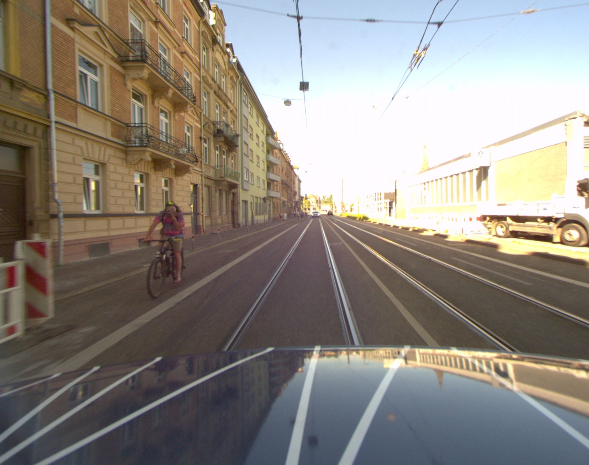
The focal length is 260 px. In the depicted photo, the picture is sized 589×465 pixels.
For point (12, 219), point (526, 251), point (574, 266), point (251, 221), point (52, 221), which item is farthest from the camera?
point (251, 221)

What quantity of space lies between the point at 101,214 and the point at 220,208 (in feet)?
38.8

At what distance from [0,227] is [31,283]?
5.59m

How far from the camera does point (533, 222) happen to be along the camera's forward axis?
10.7 metres

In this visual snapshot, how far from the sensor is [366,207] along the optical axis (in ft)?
208

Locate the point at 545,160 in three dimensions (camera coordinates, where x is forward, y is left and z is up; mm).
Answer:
(12711, -13491, 3842)

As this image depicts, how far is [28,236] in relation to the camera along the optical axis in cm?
792

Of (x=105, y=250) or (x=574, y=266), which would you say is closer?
(x=574, y=266)

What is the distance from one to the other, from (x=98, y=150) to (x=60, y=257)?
3889mm

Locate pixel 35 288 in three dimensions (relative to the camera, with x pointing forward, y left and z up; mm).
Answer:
(3722, 3231, -687)

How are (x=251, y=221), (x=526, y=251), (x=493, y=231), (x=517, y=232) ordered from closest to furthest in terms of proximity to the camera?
(x=526, y=251), (x=517, y=232), (x=493, y=231), (x=251, y=221)

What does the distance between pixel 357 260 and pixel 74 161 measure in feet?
31.6

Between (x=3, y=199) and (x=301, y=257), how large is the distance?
26.8 ft

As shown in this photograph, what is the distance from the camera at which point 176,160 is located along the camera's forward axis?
13.0 metres

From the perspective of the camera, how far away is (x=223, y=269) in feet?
26.9

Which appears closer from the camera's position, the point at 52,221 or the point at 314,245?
the point at 52,221

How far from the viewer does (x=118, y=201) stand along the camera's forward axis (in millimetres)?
10969

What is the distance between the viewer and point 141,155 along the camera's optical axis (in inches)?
434

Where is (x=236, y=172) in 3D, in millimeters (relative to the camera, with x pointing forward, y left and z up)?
(25566, 5345, 5790)

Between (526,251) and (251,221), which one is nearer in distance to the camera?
(526,251)

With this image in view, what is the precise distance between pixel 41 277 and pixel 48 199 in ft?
20.0

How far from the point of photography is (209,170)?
19468mm

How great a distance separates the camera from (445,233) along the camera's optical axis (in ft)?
51.6
